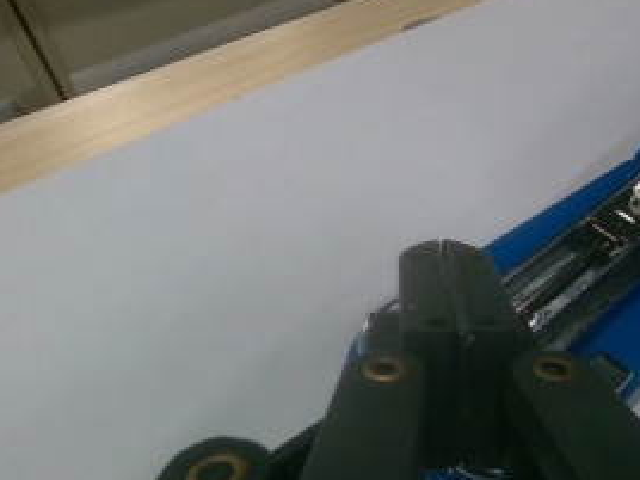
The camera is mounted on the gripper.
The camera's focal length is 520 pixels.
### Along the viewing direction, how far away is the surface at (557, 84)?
Approximately 8.9 inches

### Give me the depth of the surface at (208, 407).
Approximately 5.3 inches

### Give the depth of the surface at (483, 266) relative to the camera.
Approximately 3.7 inches

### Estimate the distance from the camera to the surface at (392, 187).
Approximately 7.4 inches

